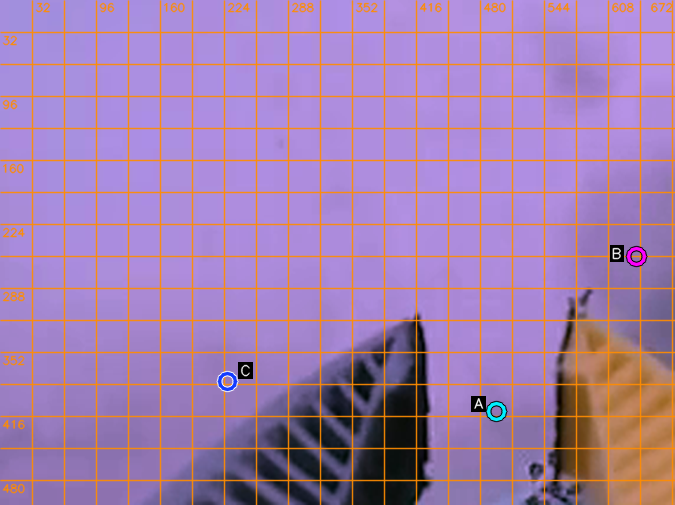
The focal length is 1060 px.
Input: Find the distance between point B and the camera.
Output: 8.0 inches
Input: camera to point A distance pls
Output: 7.9 inches
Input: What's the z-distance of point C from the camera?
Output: 8.5 inches
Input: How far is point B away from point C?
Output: 3.3 inches
